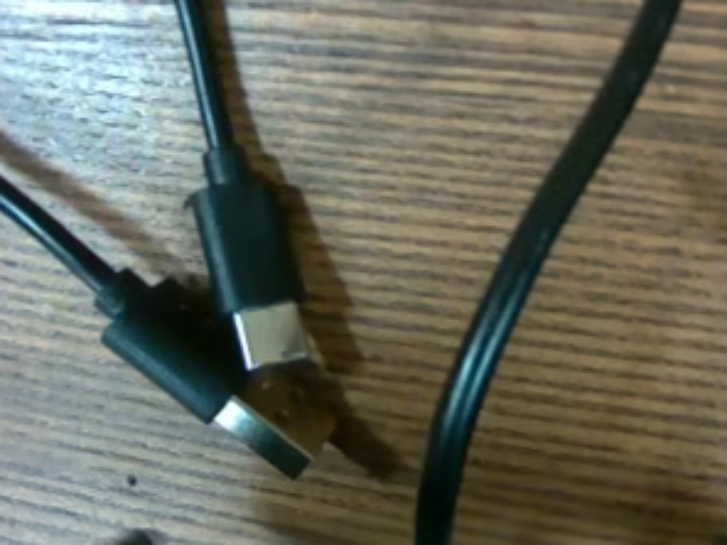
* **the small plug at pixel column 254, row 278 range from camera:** 0.096 m
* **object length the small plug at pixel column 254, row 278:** 0.028 m
